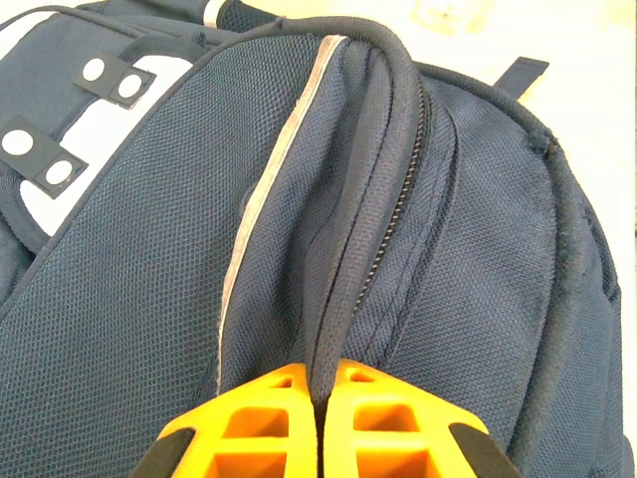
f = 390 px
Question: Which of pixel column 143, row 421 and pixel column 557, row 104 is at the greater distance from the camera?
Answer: pixel column 557, row 104

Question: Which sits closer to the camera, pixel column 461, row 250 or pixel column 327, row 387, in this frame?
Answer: pixel column 327, row 387

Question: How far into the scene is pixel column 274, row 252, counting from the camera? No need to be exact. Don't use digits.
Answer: four inches

